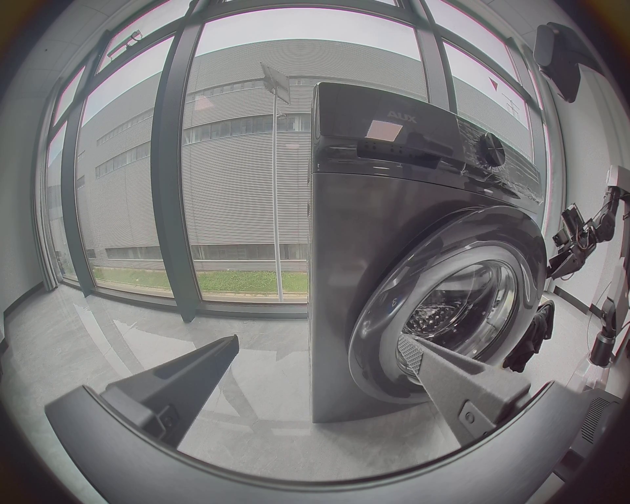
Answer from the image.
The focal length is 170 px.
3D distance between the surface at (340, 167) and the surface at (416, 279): 18 cm
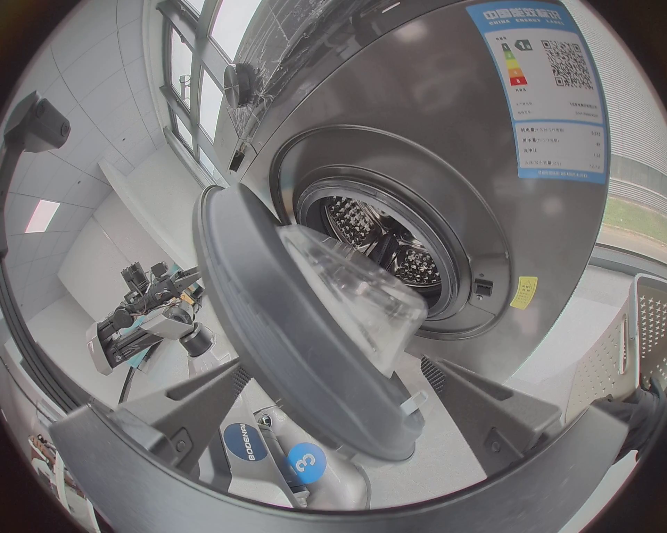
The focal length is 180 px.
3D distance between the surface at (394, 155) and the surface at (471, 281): 16 cm
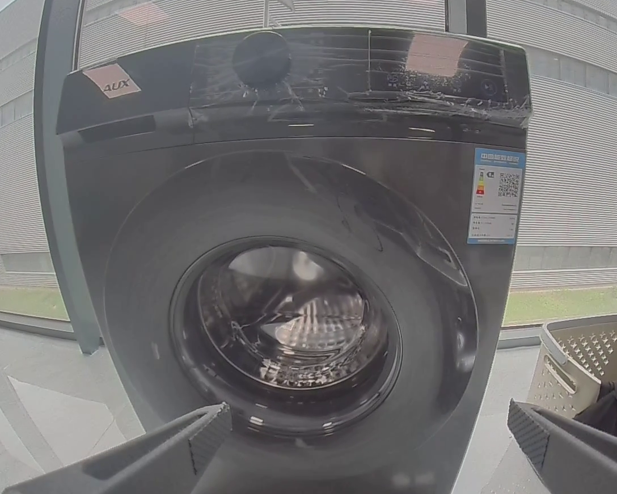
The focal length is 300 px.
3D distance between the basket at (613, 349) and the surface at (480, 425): 44 cm
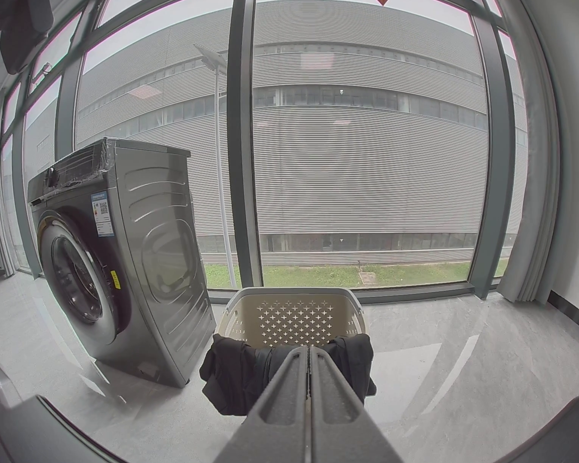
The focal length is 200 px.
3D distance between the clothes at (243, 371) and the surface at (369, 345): 29 cm
